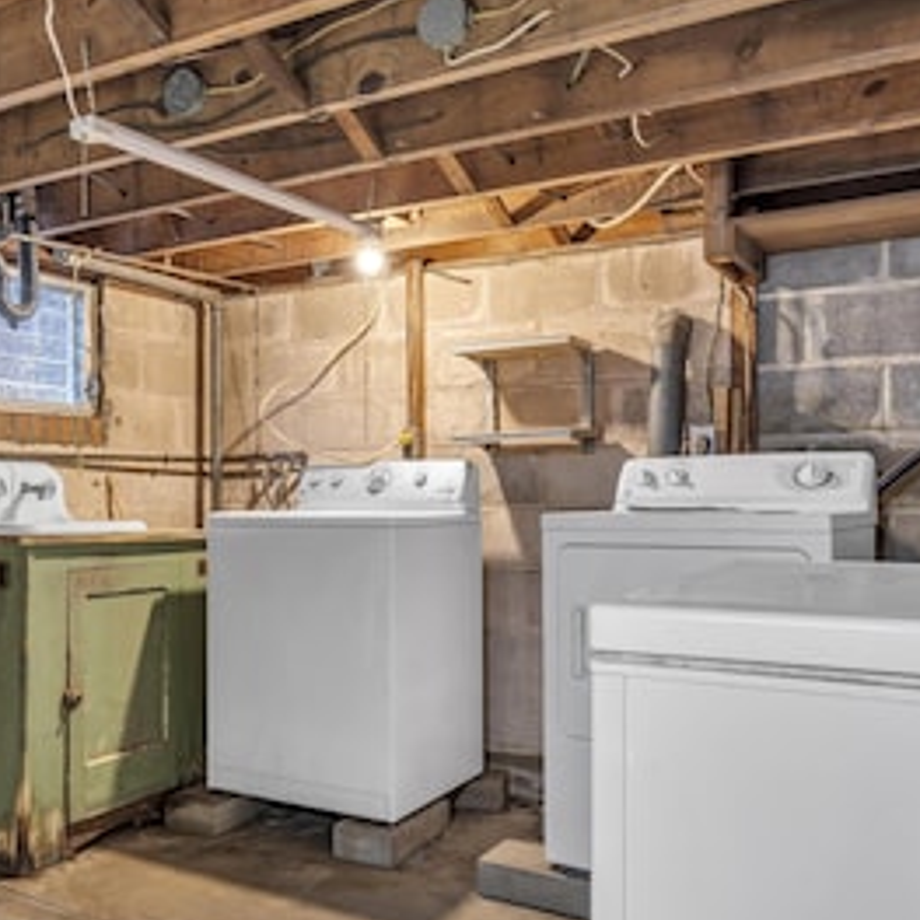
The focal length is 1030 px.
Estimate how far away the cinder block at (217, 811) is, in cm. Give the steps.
Opposite edges: (165, 808), (254, 819)
Real size ~ 28.6 cm
Size in the image = sqrt((254 - 165)**2 + (819 - 808)**2) = 90 px
Distance = focal length * real size / size in the image = 1030 * 28.6 / 90 = 327.3 cm
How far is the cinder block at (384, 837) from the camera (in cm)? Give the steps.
Opposite edges: (330, 845), (451, 820)
Real size ~ 36.4 cm
Size in the image = sqrt((451 - 330)**2 + (845 - 820)**2) = 124 px
Distance = focal length * real size / size in the image = 1030 * 36.4 / 124 = 302.4 cm
